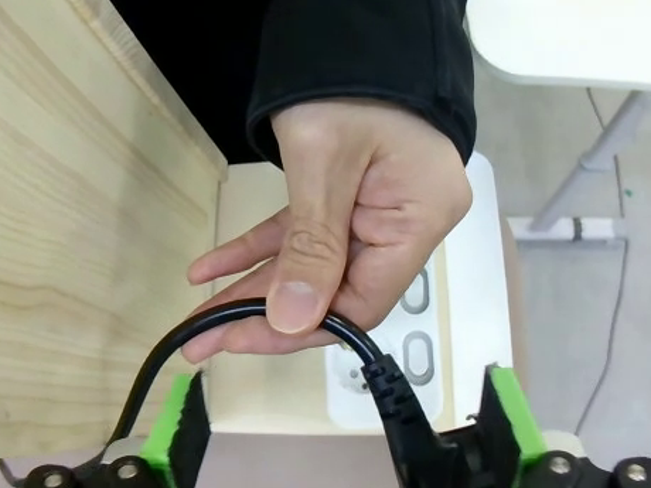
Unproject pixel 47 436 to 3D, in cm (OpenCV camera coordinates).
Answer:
(-10.5, 7.3, 16.4)

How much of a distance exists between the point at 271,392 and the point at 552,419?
3.556ft

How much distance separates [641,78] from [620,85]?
2.7cm

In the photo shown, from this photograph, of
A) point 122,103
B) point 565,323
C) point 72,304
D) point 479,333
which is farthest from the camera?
point 565,323

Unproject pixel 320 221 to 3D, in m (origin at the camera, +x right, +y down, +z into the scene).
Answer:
(-0.002, -0.007, 0.166)

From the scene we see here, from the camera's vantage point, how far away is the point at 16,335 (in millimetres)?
155

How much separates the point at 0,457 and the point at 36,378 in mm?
35

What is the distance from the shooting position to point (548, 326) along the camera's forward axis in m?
1.23

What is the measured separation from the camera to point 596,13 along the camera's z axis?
0.46m

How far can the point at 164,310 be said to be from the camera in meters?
0.28

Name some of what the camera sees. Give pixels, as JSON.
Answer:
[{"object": "black plug", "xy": [423, 451]}, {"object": "cable", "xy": [231, 311]}]

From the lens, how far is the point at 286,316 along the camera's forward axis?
0.16m

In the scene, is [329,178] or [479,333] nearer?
[329,178]

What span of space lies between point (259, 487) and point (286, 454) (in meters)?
0.04

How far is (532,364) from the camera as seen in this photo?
1.21m

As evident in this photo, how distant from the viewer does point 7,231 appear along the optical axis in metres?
0.15

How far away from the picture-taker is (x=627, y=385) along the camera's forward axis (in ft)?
3.77

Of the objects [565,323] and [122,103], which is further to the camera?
[565,323]
